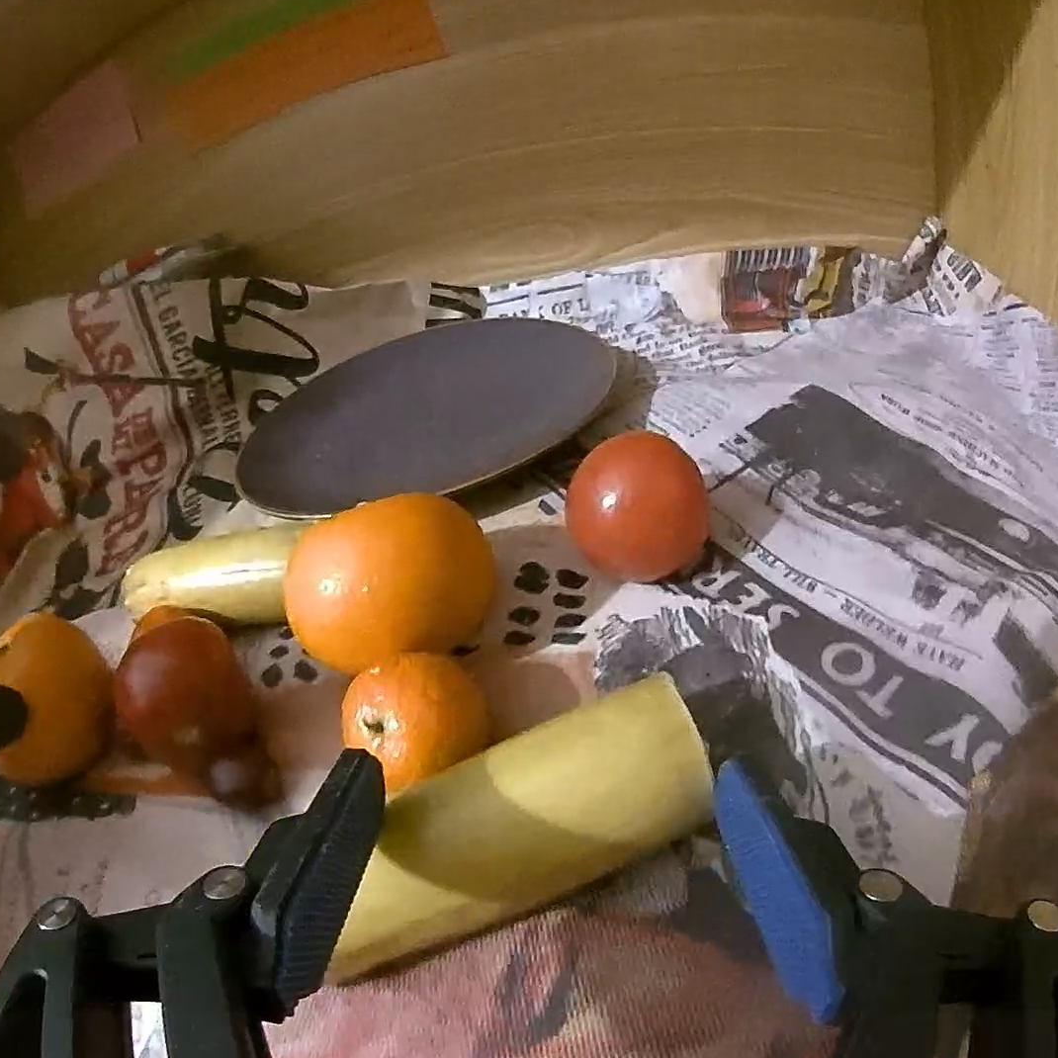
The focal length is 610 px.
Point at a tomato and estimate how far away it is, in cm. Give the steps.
Location: (637, 503)
Endpoints: (637, 430), (637, 582)
Span in pixels = 582 - 430 = 152 px
Actual span ≈ 4.7 cm
Depth = focal length · actual span / span in pixels = 610 · 4.7 / 152 = 18.9 cm
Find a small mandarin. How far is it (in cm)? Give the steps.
Location: (414, 715)
Endpoints: (348, 748), (479, 683)
Span in pixels = √((479 - 348)² + (748 - 683)²) = 146 px
Actual span ≈ 3.6 cm
Depth = focal length · actual span / span in pixels = 610 · 3.6 / 146 = 15.0 cm
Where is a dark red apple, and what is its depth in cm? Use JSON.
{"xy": [185, 695], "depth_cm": 15.3}
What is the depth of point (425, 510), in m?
0.16
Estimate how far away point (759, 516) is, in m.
0.21
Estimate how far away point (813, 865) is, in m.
0.08
